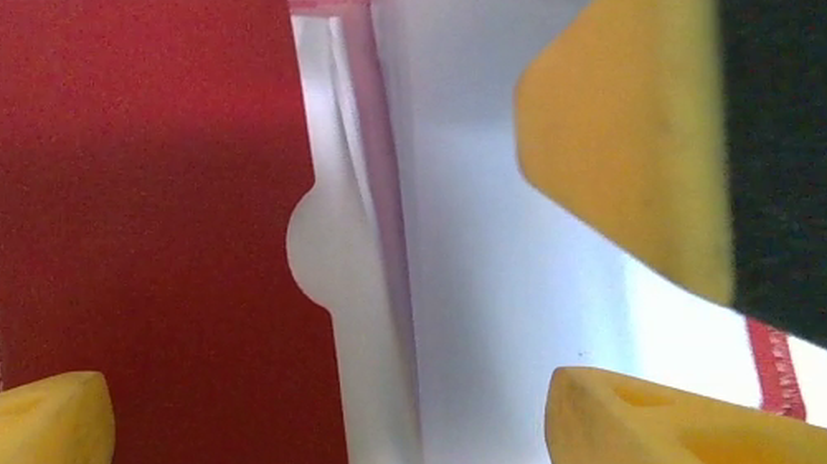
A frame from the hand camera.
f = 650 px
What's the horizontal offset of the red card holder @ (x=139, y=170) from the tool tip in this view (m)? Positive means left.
0.033
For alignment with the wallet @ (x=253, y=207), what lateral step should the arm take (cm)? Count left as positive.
1.4
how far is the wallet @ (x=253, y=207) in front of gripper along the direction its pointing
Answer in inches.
1.2
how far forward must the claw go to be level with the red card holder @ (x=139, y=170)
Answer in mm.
30
